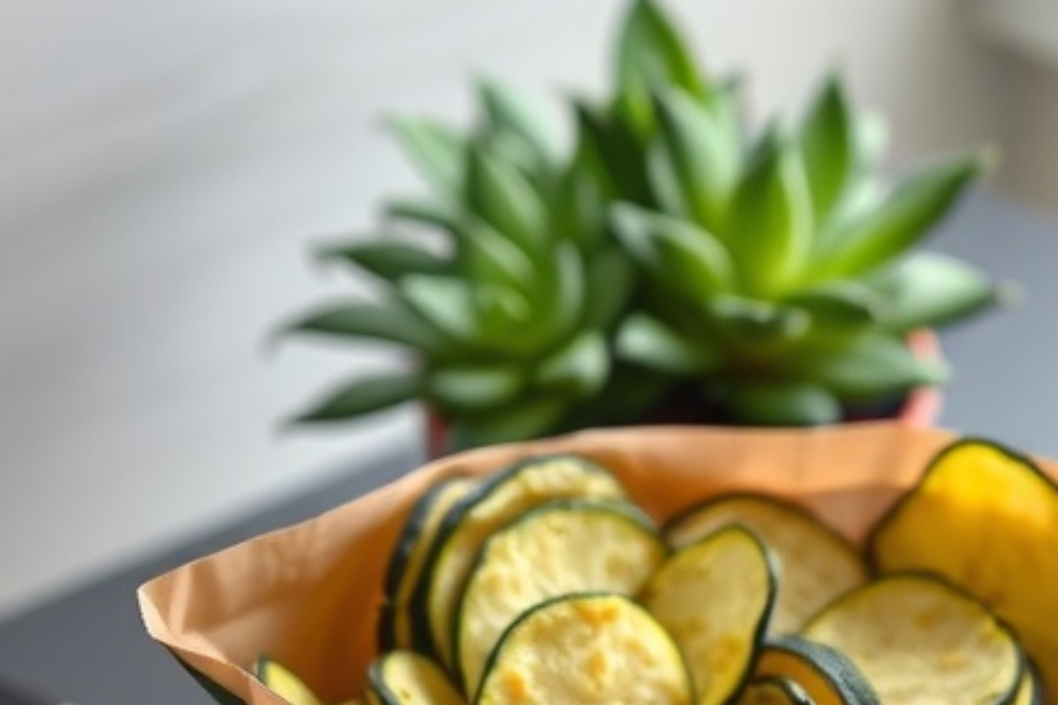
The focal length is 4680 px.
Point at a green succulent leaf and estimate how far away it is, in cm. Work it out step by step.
Pixel: (896, 220)
Edge pixels: (811, 278), (986, 154)
Apparent size = sqrt((986 - 811)**2 + (278 - 154)**2) = 214 px
True size ~ 4.4 cm
Depth = focal length * true size / apparent size = 4680 * 4.4 / 214 = 96.2 cm
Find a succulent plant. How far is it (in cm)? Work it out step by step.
Pixel: (648, 258)
Edge pixels: (295, 324), (974, 268)
Apparent size = sqrt((974 - 295)**2 + (324 - 268)**2) = 681 px
True size ~ 13.9 cm
Depth = focal length * true size / apparent size = 4680 * 13.9 / 681 = 95.5 cm
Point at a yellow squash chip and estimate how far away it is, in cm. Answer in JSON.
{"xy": [1010, 560], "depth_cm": 78.4}
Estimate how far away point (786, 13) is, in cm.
124.3
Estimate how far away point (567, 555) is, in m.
0.775
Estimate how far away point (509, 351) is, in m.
0.950
